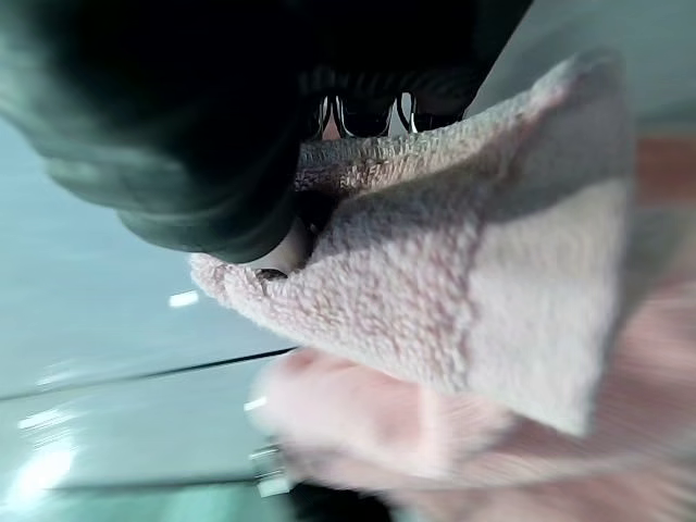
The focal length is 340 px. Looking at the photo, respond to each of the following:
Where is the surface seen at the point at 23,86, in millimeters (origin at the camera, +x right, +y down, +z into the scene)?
(-38, -23, 41)

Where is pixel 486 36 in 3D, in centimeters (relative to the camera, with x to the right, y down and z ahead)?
(3.3, -5.1, 7.3)

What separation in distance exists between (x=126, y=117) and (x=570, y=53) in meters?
0.295

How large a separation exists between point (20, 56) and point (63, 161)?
0.025 meters

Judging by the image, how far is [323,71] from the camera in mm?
73

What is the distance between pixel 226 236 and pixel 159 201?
17 mm

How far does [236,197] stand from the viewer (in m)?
0.066

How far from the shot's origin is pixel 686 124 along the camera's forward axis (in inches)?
9.62

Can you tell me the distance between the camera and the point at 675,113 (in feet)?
0.794

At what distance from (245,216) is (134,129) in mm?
28

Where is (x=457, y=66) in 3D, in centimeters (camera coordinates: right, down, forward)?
(2.9, -4.8, 7.9)

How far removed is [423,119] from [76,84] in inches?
2.94

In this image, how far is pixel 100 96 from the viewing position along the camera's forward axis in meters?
0.043

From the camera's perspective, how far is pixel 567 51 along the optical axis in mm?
231

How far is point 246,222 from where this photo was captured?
0.075 m

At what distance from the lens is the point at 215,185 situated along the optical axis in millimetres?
61

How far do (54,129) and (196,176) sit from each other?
2.0 centimetres

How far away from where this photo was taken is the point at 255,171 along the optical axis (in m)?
0.065
